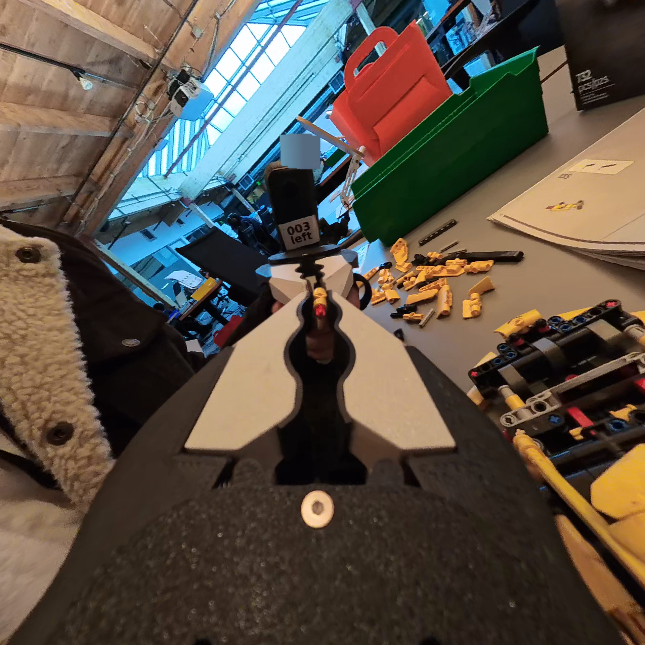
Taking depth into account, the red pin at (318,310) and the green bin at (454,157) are 40.1 cm apart.
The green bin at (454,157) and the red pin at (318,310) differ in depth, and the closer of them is the red pin.
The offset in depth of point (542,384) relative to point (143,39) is -334.6 cm.
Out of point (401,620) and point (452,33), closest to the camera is point (401,620).
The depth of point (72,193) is 434.7 cm.
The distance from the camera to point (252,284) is 115.5 cm.
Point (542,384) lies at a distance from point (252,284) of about 110.3 cm.
